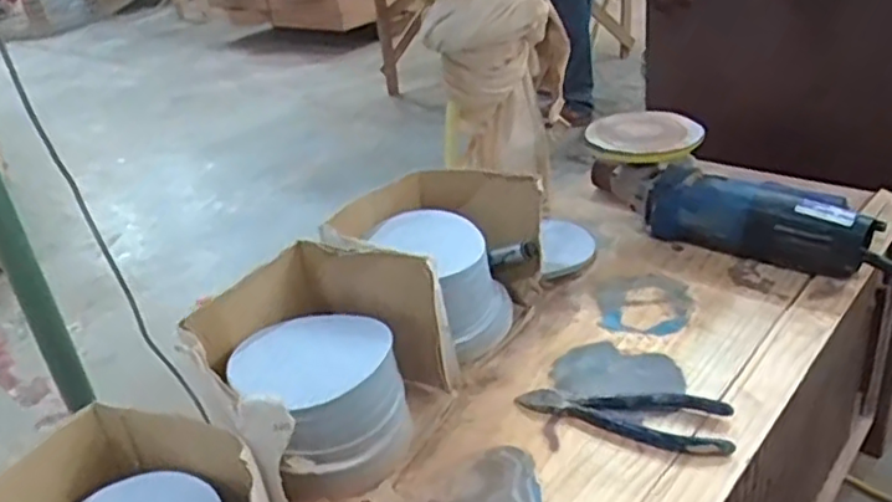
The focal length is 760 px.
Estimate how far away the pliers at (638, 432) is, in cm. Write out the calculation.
Edge pixels: (520, 395), (730, 416)
True span across the line of sight ≈ 16.0 cm
Span in the image = √((730 − 520)² + (416 − 395)²) = 211 px
Depth = focal length × true span ÷ span in the image = 760 × 16.0 ÷ 211 = 57.6 cm
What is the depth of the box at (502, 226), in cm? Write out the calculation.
Edge pixels: (319, 232), (541, 232)
True span across the line of sight ≈ 20.0 cm
Span in the image = 541 − 319 = 222 px
Depth = focal length × true span ÷ span in the image = 760 × 20.0 ÷ 222 = 68.5 cm
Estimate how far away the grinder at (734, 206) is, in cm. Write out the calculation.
Edge pixels: (595, 120), (891, 275)
True span across the line of sight ≈ 34.7 cm
Span in the image = √((891 − 595)² + (275 − 120)²) = 334 px
Depth = focal length × true span ÷ span in the image = 760 × 34.7 ÷ 334 = 79.0 cm
